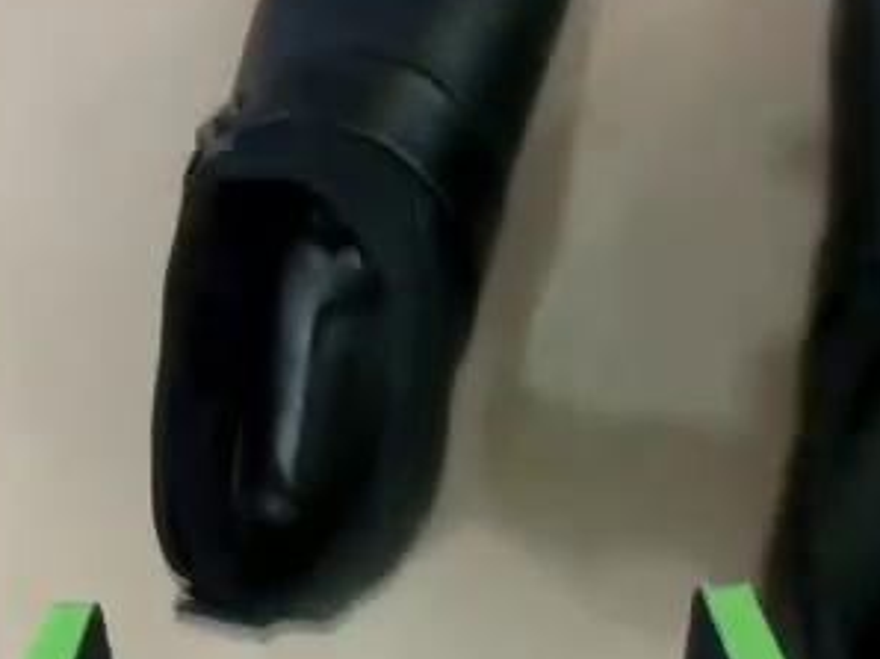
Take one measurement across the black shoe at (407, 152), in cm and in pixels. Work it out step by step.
Real size ≈ 7.1 cm
Edges: (228, 104), (507, 179)
Size in pixels = √((507 − 228)² + (179 − 104)²) = 289 px
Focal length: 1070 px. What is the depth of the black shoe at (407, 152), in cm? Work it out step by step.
Depth = focal length × real size ÷ size in pixels = 1070 × 7.1 ÷ 289 = 26.3 cm
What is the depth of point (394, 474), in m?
0.245
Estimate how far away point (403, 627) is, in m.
0.335
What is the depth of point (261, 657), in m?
0.352
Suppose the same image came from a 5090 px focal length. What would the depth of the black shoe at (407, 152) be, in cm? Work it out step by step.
Depth = focal length × real size ÷ size in pixels = 5090 × 7.1 ÷ 289 = 125.0 cm
